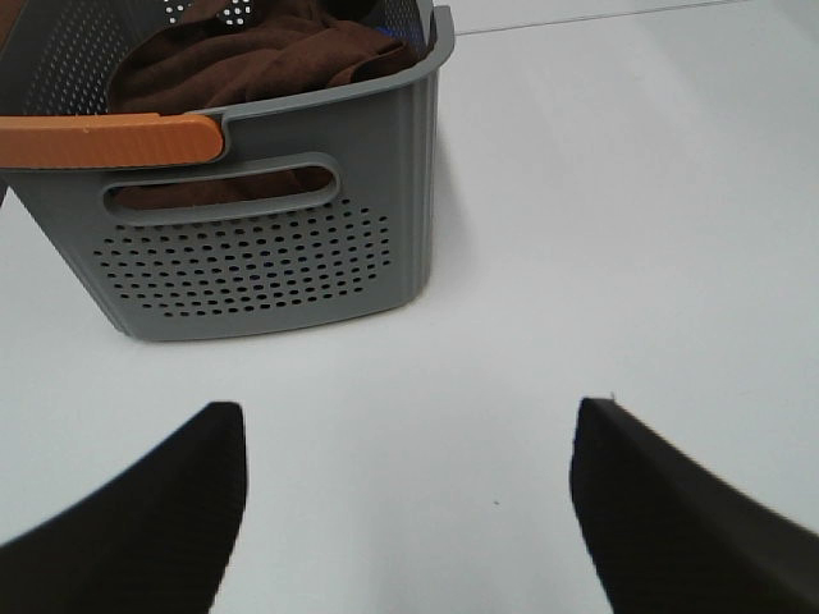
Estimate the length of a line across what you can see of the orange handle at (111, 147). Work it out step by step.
Actual span ≈ 2.5 cm
Edge pixels: (111, 114), (112, 168)
Apparent span = √((112 − 111)² + (168 − 114)²) = 54 px
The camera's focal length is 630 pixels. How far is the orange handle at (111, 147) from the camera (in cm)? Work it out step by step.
Distance from the camera = focal length × actual span ÷ apparent span = 630 × 2.5 ÷ 54 = 29.2 cm
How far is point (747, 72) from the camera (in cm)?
63.7
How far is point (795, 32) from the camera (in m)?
0.69
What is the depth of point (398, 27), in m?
0.53
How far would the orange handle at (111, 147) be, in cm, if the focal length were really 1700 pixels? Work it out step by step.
Distance from the camera = focal length × actual span ÷ apparent span = 1700 × 2.5 ÷ 54 = 78.7 cm
